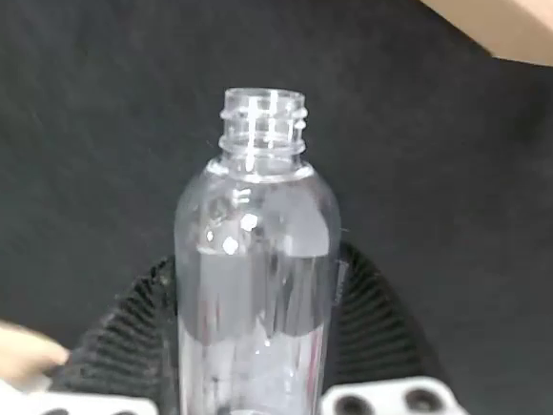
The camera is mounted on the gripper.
The distance from the camera to pixel column 541, row 405 comes out to 25 centimeters.
Pixel column 133, row 400 lies at roughly 8 centimeters from the camera.
The camera sees pixel column 239, row 402 at a depth of 11 centimeters.
